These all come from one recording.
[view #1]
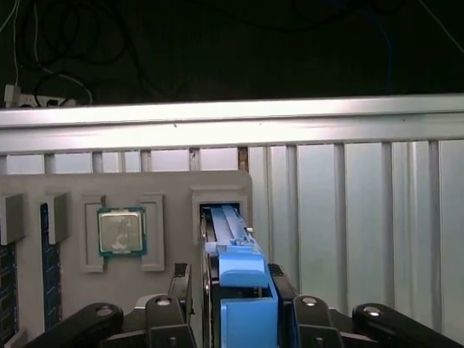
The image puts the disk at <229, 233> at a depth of 178 mm.
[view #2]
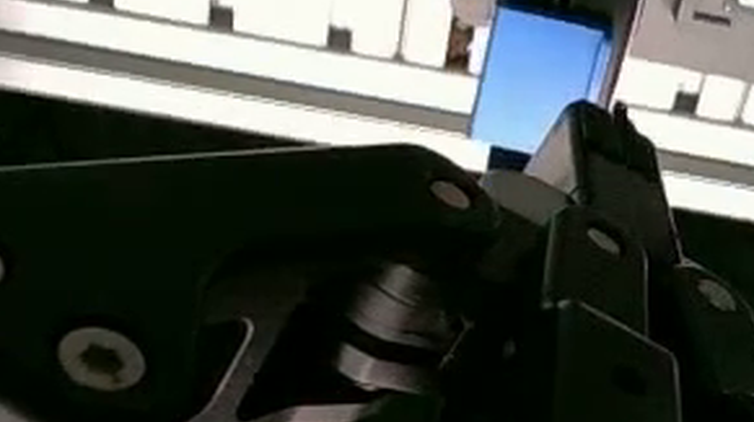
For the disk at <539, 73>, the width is 20 mm.
